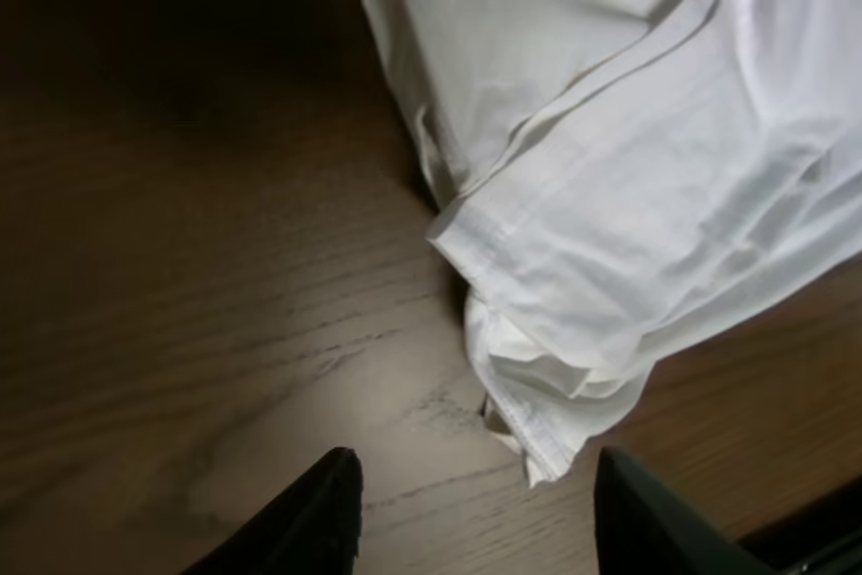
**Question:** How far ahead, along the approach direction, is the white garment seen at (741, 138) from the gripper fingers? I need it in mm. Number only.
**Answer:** 130

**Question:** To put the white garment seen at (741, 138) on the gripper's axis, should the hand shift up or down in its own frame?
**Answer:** up

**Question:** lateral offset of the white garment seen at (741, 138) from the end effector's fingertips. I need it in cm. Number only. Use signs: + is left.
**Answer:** -10.4

